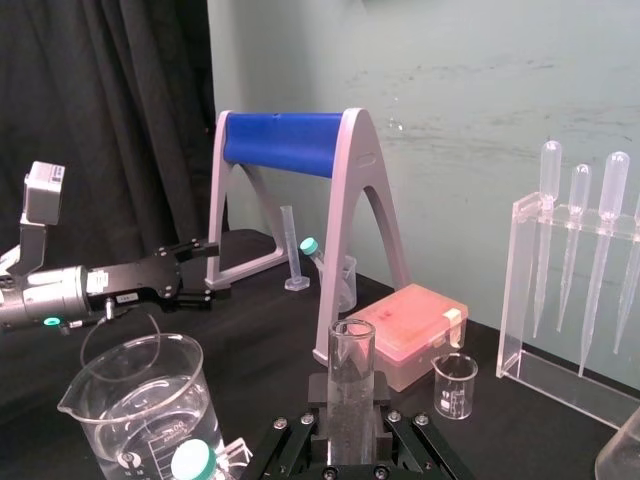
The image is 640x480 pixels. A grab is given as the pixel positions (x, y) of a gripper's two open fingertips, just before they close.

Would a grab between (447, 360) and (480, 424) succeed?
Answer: Yes

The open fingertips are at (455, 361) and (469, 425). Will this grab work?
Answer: Yes

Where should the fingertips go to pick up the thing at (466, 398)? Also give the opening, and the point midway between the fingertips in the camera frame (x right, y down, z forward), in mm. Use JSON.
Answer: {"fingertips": [[420, 385], [487, 394]], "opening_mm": 61, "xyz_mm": [123, 137, 374]}

